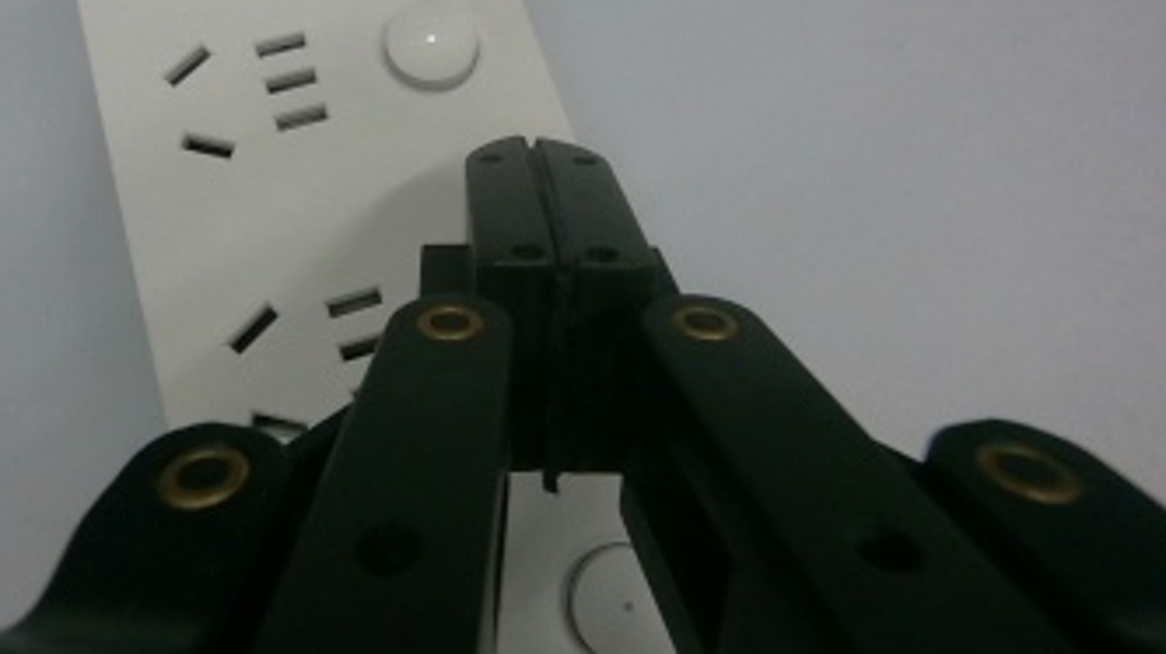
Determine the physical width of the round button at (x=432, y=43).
~14 millimetres
